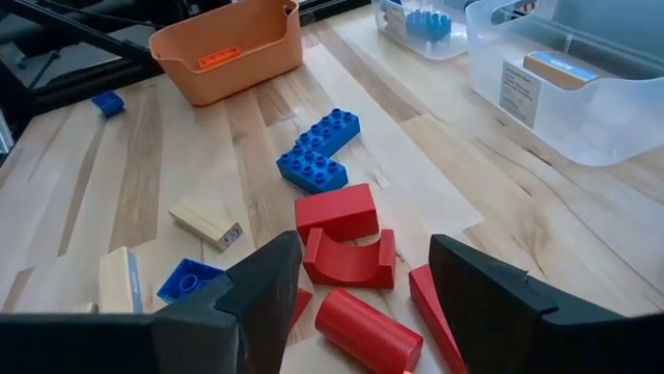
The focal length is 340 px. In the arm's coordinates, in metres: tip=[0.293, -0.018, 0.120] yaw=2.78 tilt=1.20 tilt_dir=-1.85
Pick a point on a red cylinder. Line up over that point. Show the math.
Red cylinder: at (369, 336)
Spot straight below the gripper: (400, 366)
Error right in the image: about -0.014 m
Error up in the image: about 0.016 m
Image right, in the arm's axes = (cos(yaw), sin(yaw)) = (cos(2.78), sin(2.78)) = (-0.935, 0.354)
Image up, in the arm's axes = (-sin(yaw), cos(yaw)) = (-0.354, -0.935)
Move = error right * image right + error up * image up = -0.014 * (-0.935, 0.354) + 0.016 * (-0.354, -0.935) = (0.007, -0.020) m
Target = tip + move = (0.293, -0.018) + (0.007, -0.020) = (0.300, -0.038) m
Distance to move = sqrt(0.007^2 + (-0.020)^2) = 0.021 m
Lined up to begin with (within 0.02 m)? 0.021 >= 0.02, so no
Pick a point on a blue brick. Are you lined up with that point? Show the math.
Blue brick: at (192, 274)
Spot straight below the gripper: (400, 366)
Error right in the image: about -0.140 m
Error up in the image: about 0.072 m
Image right, in the arm's axes = (cos(yaw), sin(yaw)) = (cos(2.78), sin(2.78)) = (-0.935, 0.354)
Image up, in the arm's axes = (-sin(yaw), cos(yaw)) = (-0.354, -0.935)
Move = error right * image right + error up * image up = -0.140 * (-0.935, 0.354) + 0.072 * (-0.354, -0.935) = (0.105, -0.117) m
Target = tip + move = (0.293, -0.018) + (0.105, -0.117) = (0.398, -0.135) m
Distance to move = sqrt(0.105^2 + (-0.117)^2) = 0.157 m
Lined up (within 0.02 m)? 0.157 >= 0.02, so no
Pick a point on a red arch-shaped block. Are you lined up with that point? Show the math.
Red arch-shaped block: at (339, 264)
Spot straight below the gripper: (400, 366)
Error right in the image: about -0.034 m
Error up in the image: about 0.075 m
Image right, in the arm's axes = (cos(yaw), sin(yaw)) = (cos(2.78), sin(2.78)) = (-0.935, 0.354)
Image up, in the arm's axes = (-sin(yaw), cos(yaw)) = (-0.354, -0.935)
Move = error right * image right + error up * image up = -0.034 * (-0.935, 0.354) + 0.075 * (-0.354, -0.935) = (0.005, -0.082) m
Target = tip + move = (0.293, -0.018) + (0.005, -0.082) = (0.298, -0.100) m
Distance to move = sqrt(0.005^2 + (-0.082)^2) = 0.082 m
Lined up (within 0.02 m)? 0.082 >= 0.02, so no
